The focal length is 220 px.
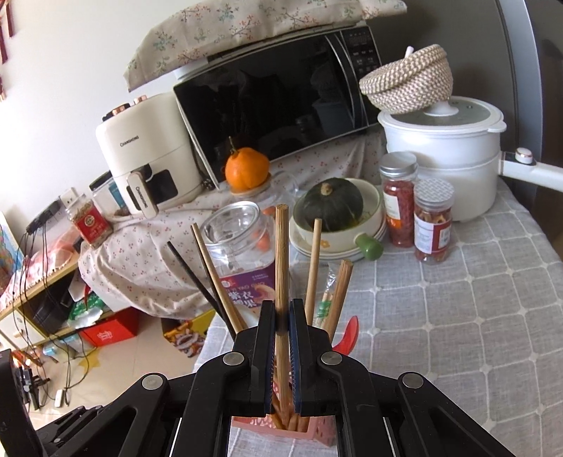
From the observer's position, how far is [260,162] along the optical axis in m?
0.43

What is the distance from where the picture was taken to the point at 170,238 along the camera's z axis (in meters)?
0.59

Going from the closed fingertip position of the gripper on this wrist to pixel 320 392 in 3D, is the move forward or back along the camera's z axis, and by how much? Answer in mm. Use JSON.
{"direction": "back", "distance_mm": 62}

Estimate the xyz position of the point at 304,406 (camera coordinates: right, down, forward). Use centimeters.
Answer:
(0.6, 5.0, 6.4)

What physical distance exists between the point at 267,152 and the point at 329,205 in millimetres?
237

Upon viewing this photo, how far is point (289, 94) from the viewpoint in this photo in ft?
1.60

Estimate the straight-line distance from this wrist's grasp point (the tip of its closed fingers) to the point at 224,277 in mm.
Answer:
197

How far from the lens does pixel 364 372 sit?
0.07 meters

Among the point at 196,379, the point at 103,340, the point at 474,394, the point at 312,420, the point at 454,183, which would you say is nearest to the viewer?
the point at 196,379

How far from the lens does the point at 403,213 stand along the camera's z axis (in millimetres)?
355

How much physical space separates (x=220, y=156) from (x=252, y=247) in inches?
12.18

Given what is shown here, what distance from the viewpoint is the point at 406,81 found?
0.32 metres

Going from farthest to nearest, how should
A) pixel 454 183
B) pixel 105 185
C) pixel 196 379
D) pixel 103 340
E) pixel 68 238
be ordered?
pixel 103 340 → pixel 68 238 → pixel 105 185 → pixel 454 183 → pixel 196 379

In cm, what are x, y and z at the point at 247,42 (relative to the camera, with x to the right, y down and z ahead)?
(-6.8, -37.5, 39.5)

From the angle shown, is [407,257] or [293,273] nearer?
[407,257]

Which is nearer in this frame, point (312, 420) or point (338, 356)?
point (338, 356)

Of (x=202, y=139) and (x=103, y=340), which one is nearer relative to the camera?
(x=202, y=139)

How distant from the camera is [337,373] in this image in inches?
2.75

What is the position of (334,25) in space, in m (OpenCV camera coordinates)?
(0.109, -0.446, 0.402)

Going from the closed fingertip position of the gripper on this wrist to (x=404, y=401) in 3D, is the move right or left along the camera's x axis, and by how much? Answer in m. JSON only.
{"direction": "right", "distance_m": 0.034}

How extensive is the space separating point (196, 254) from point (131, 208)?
227mm

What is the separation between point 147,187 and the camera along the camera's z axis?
526 millimetres

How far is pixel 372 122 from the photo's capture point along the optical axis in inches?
21.64

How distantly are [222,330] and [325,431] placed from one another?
0.24 metres

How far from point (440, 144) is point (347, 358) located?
1.167 ft

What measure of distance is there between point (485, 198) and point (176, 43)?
2.055ft

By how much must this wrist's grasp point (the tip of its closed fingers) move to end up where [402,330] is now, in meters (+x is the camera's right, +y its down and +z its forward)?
(0.152, 0.084, 0.160)
